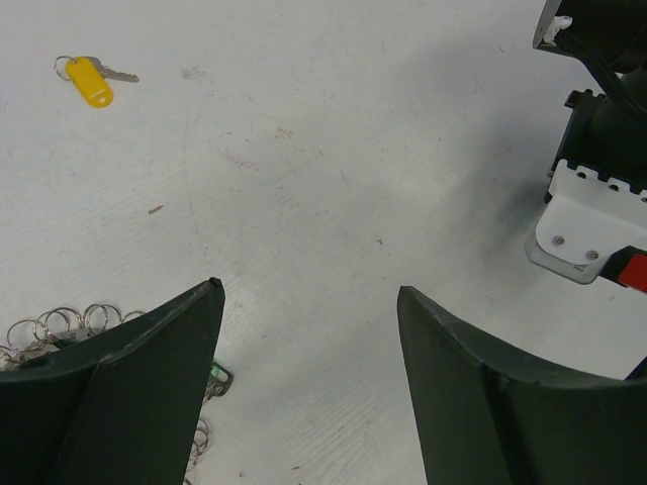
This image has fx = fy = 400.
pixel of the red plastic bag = Red plastic bag not visible.
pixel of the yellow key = [89, 81]
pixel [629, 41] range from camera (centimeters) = 20
